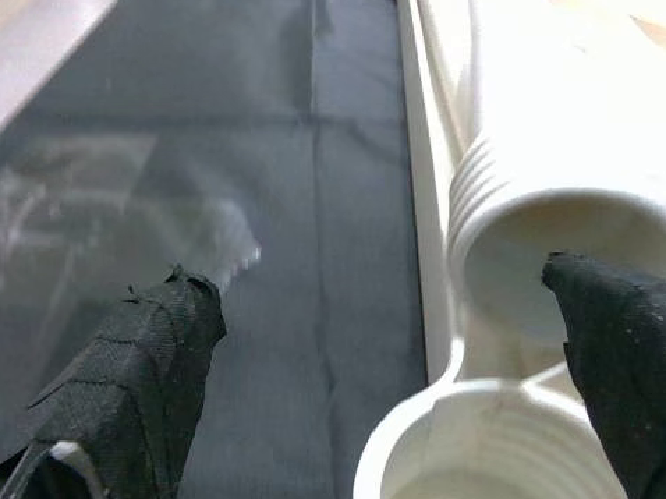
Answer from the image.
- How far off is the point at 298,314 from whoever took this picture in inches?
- ~7.6 inches
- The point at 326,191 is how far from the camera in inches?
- ~9.8 inches
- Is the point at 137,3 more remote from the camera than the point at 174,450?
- yep
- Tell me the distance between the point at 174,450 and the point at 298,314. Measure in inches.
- ~4.5 inches
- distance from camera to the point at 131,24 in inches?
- ~15.2 inches
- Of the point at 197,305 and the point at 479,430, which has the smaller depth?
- the point at 197,305
